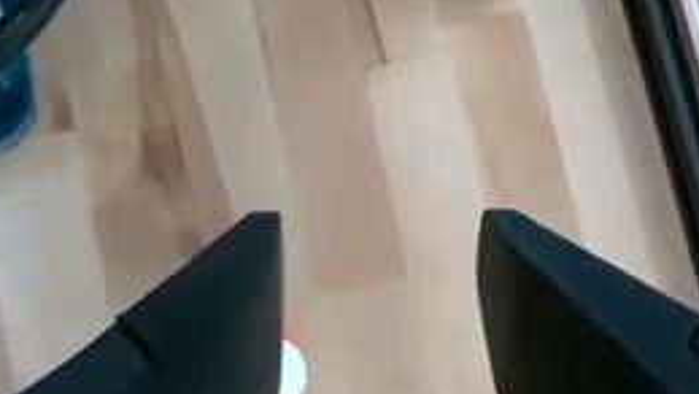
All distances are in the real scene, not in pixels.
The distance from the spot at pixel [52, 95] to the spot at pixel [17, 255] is 0.07 metres.
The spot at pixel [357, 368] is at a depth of 0.40 metres.
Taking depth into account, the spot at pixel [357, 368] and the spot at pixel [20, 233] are 0.16 metres apart.
